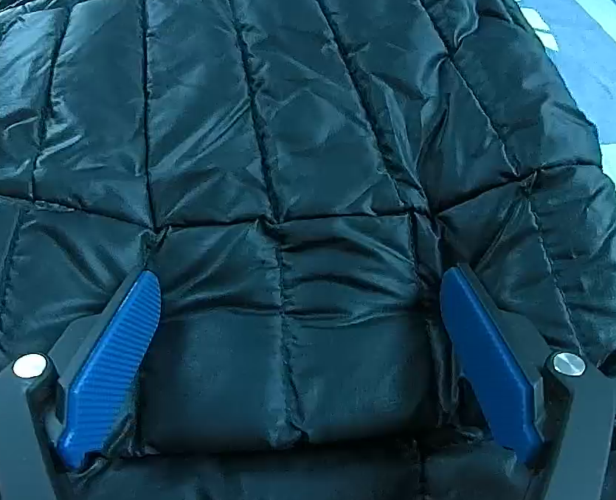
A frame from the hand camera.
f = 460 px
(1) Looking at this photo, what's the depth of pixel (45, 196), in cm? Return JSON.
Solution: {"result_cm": 12.4}
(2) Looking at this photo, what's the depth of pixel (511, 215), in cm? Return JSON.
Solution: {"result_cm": 12.2}
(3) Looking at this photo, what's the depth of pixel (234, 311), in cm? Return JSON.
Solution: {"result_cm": 11.6}
